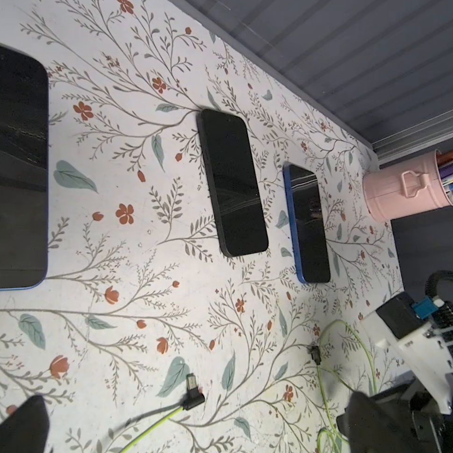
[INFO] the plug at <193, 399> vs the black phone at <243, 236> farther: The black phone
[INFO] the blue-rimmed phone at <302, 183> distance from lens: 42.4 centimeters
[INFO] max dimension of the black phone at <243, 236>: 14.7 centimeters
